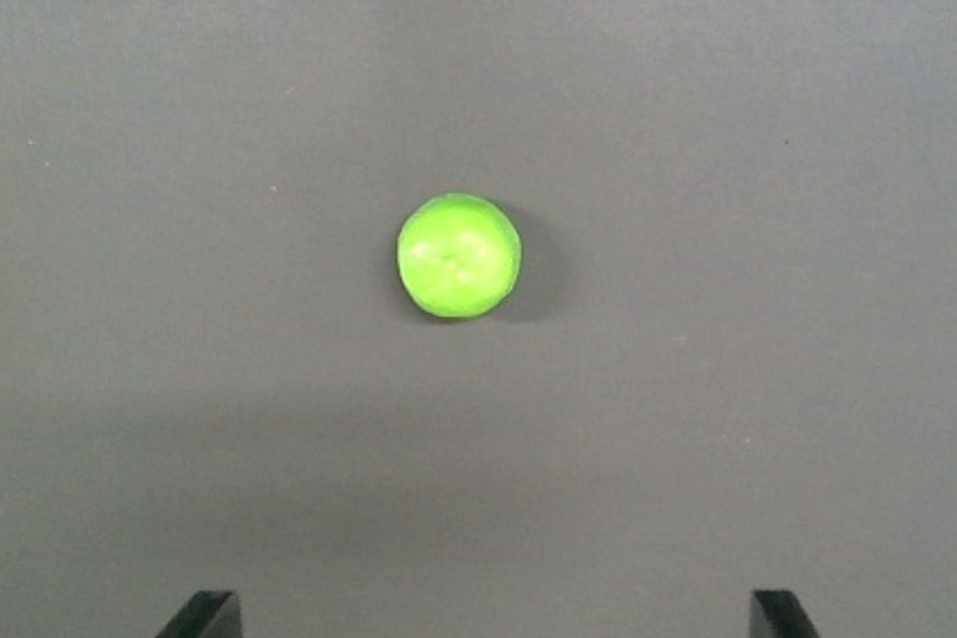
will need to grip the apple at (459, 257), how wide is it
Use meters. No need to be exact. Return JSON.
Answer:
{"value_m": 0.08}
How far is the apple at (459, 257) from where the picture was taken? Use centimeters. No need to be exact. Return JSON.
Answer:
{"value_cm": 53}
